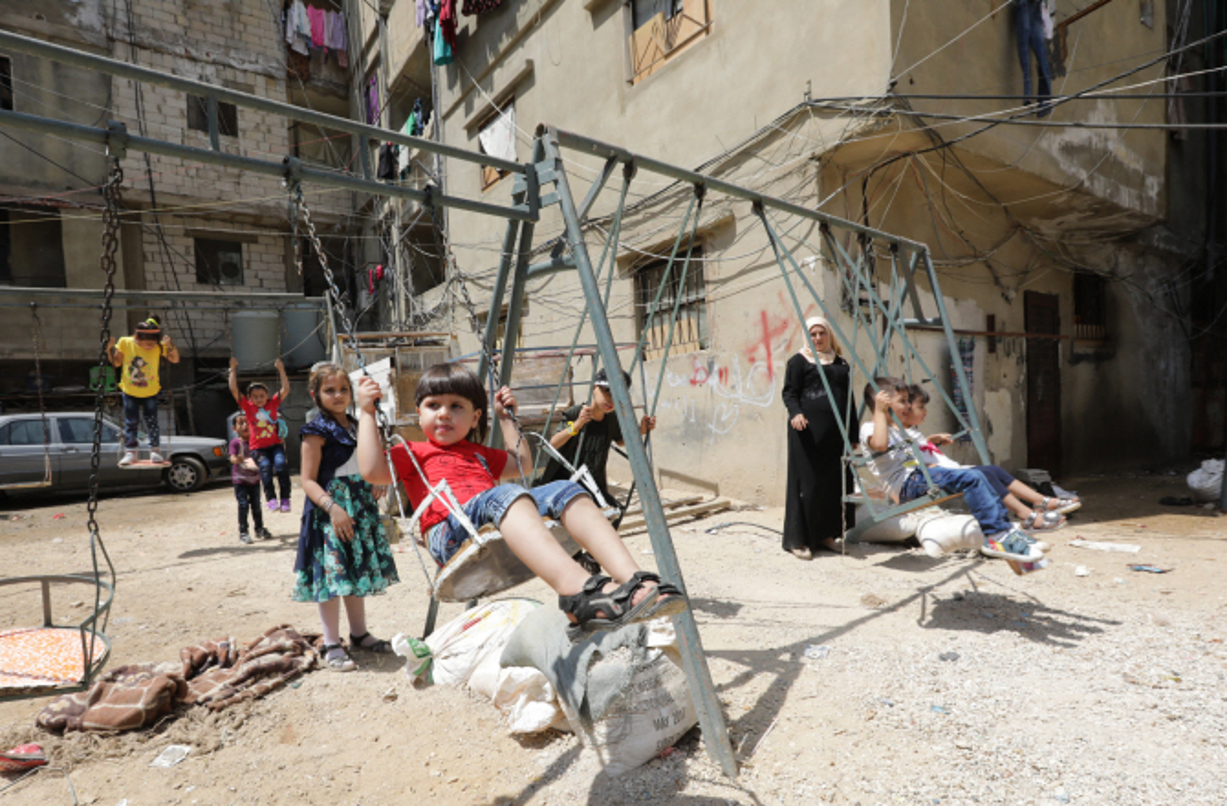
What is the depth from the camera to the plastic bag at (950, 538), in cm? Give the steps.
Edge pixels: (918, 541), (980, 528)
Actual span across the view: about 36.0 cm
Span in pixels = sqrt((980 - 918)^2 + (541 - 528)^2) = 63 px
Focal length: about 660 px
Distance = focal length * actual span / span in pixels = 660 * 36.0 / 63 = 377.1 cm
